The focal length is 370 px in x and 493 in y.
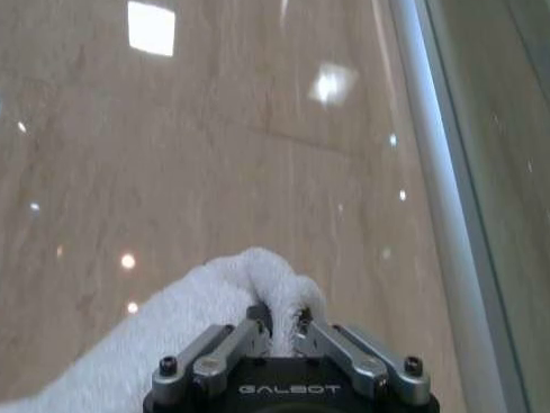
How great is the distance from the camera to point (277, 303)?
7.53 inches

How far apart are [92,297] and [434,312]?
0.412 metres

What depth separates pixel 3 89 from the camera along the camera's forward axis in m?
0.411

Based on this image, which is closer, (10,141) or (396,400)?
(396,400)

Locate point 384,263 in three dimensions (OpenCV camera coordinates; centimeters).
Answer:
(14.4, 5.7, 49.2)

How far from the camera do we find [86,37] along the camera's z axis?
470 mm

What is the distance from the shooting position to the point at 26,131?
0.402m

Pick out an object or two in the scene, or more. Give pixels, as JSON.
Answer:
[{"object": "towel", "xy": [120, 393]}]

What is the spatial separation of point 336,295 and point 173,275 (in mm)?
196

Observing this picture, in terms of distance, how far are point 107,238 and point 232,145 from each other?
178 millimetres

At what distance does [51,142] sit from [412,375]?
0.422m

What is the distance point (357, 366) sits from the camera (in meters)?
0.138

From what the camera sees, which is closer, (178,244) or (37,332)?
(37,332)

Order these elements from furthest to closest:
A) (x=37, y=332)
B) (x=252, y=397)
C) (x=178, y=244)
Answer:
(x=178, y=244)
(x=37, y=332)
(x=252, y=397)

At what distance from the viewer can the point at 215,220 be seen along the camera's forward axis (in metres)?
0.436

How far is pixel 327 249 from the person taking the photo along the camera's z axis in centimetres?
47.4

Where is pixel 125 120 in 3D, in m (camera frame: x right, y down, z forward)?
(-0.186, -0.080, 0.444)

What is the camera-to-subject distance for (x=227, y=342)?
15.0 cm
